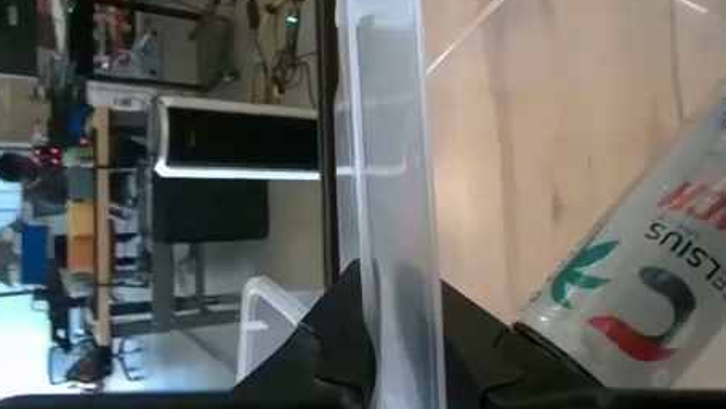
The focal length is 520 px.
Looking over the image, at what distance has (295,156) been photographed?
1.17m

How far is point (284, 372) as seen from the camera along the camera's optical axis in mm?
61

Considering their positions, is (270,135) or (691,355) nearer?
(691,355)

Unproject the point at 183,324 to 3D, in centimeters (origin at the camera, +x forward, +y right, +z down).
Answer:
(303.1, -106.2, 70.9)

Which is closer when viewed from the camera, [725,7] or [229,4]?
[725,7]

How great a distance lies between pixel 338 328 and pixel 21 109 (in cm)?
416.0

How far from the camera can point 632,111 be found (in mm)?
311

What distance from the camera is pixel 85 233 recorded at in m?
2.77

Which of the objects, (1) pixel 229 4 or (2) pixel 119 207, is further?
(1) pixel 229 4

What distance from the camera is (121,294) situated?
9.872ft

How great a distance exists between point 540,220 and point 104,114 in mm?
2973

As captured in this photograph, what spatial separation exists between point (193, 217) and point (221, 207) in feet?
0.54

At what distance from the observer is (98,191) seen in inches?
108.76

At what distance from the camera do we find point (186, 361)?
4211 mm

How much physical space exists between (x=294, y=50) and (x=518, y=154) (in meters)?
2.42

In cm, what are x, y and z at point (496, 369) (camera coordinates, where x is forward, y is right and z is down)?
(6.4, 1.6, 2.0)

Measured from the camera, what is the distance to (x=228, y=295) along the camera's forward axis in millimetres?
3399

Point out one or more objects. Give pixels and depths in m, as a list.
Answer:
- can [691, 252]: 0.184 m
